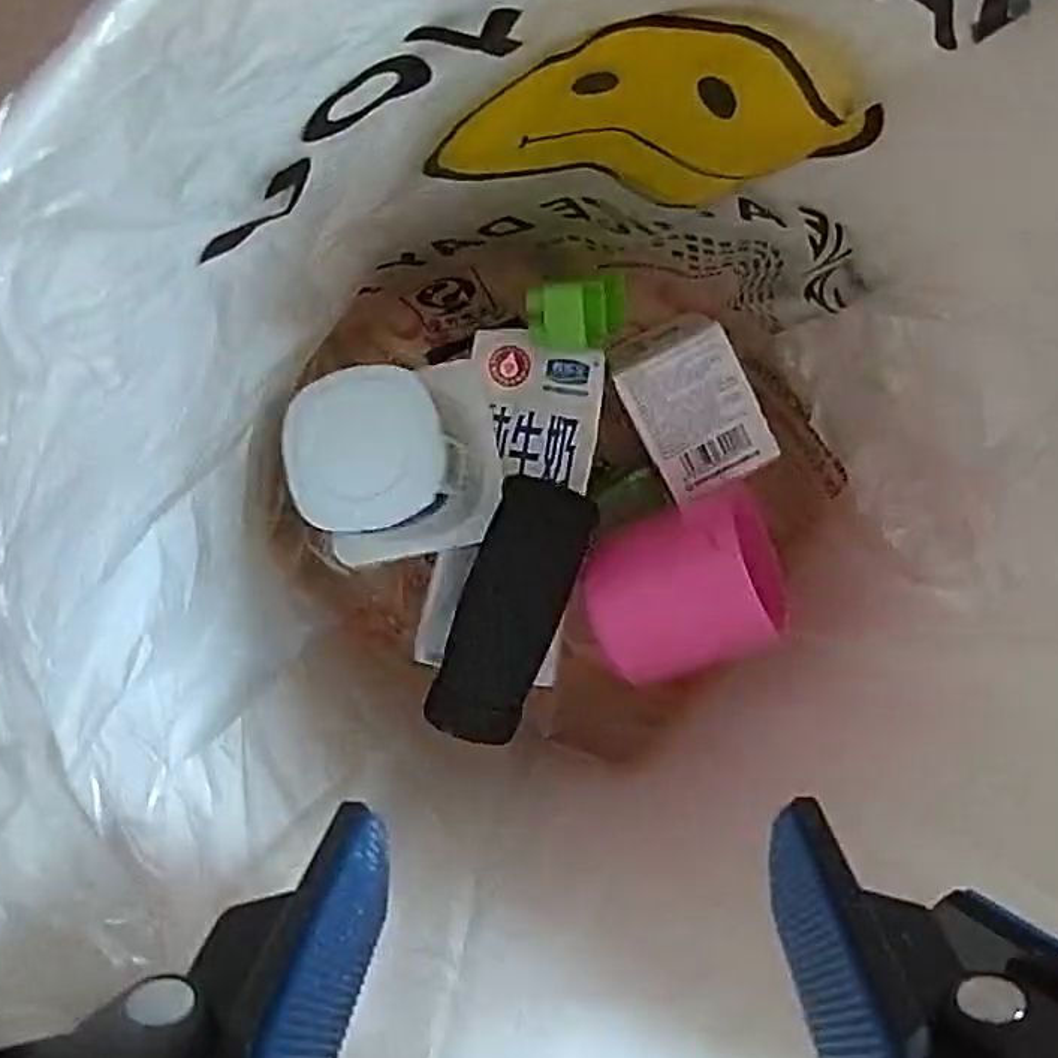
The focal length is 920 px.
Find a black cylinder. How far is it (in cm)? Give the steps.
Position in the image: (503, 612)
Edge pixels: (460, 738), (559, 483)
Span in the image = sqrt((559 - 460)^2 + (738 - 483)^2) = 274 px
Actual span: about 9.0 cm
Distance = focal length * actual span / span in the image = 920 * 9.0 / 274 = 30.2 cm
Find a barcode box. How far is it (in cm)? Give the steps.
Position in the image: (698, 404)
Edge pixels: (656, 333), (729, 479)
Span in the image = sqrt((729 - 656)^2 + (479 - 333)^2) = 163 px
Actual span: about 5.8 cm
Distance = focal length * actual span / span in the image = 920 * 5.8 / 163 = 32.7 cm
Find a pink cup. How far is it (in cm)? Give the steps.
Position in the image: (677, 591)
Edge pixels: (586, 621), (778, 556)
Span in the image = sqrt((778 - 586)^2 + (621 - 556)^2) = 203 px
Actual span: about 7.0 cm
Distance = focal length * actual span / span in the image = 920 * 7.0 / 203 = 31.7 cm
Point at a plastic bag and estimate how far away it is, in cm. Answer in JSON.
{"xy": [98, 442], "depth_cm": 10.8}
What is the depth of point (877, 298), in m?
0.230
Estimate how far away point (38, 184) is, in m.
0.065
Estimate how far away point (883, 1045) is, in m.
0.072
